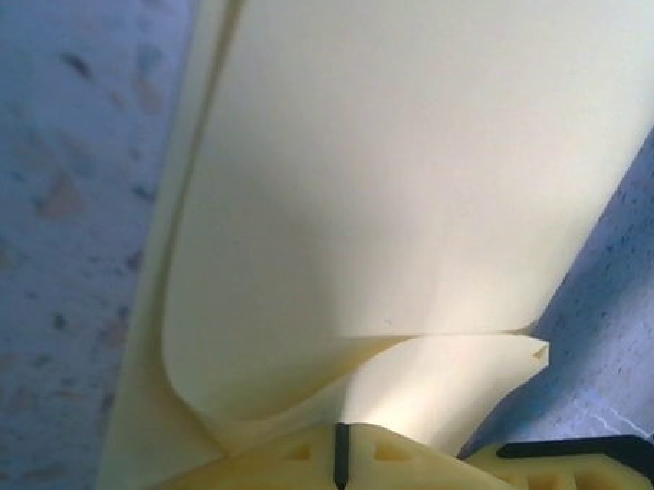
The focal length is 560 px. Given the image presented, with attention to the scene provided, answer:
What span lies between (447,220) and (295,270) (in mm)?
29

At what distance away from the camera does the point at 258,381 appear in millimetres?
74

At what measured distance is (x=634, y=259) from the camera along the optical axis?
17.3 centimetres

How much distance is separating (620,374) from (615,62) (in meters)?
0.19

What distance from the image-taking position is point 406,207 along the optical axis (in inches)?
3.02

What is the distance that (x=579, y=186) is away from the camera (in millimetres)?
113

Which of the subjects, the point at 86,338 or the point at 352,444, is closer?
the point at 86,338

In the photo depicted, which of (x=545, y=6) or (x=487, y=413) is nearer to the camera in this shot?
(x=545, y=6)

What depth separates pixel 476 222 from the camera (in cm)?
9.1

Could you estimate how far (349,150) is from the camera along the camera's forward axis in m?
0.07

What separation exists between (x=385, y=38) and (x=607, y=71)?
5.7 centimetres

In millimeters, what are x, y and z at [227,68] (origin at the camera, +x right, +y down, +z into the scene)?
(-9, -16, 50)

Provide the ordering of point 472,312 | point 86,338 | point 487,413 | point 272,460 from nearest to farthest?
point 86,338 < point 272,460 < point 472,312 < point 487,413

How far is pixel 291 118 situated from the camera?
0.06 m

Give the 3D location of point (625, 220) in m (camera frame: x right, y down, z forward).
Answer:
(0.081, -0.007, 0.150)

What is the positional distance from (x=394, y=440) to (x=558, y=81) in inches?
2.39

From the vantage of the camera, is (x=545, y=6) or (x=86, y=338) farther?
(x=545, y=6)

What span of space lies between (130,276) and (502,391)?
11.0cm

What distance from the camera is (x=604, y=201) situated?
0.13 meters

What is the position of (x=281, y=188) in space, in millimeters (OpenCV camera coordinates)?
(-5, -6, 61)

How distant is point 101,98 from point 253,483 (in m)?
0.05

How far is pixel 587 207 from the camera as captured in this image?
12.1 cm

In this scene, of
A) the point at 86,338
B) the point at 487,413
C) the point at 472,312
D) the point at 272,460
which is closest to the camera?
the point at 86,338
